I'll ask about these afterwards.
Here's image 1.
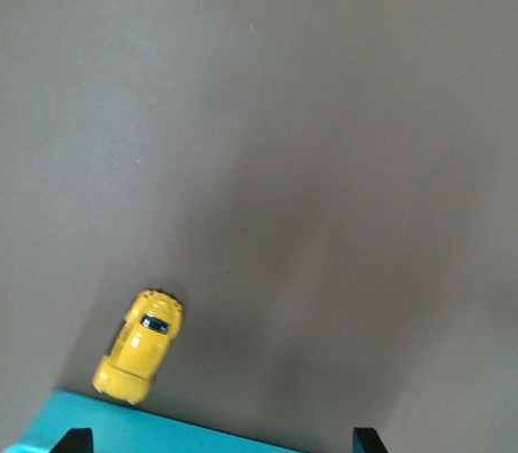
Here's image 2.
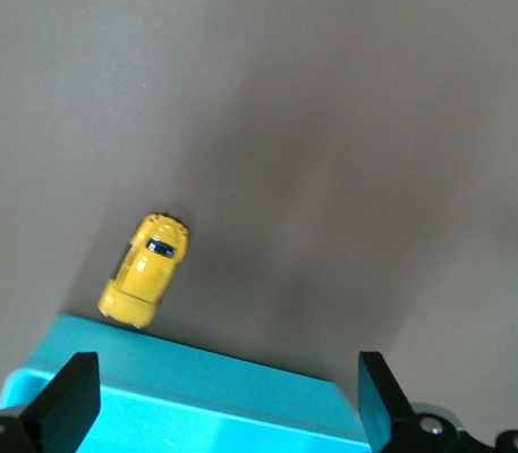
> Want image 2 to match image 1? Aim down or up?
up
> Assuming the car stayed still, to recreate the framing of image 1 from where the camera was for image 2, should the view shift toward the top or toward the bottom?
toward the top
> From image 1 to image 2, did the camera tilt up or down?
down
